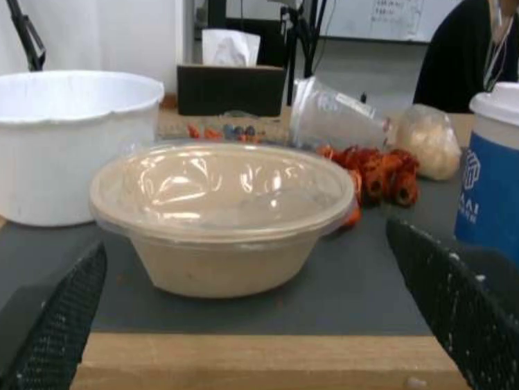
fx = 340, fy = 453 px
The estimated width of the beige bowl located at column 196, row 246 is 17.0 cm.
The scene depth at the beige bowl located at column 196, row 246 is 20.1 cm.
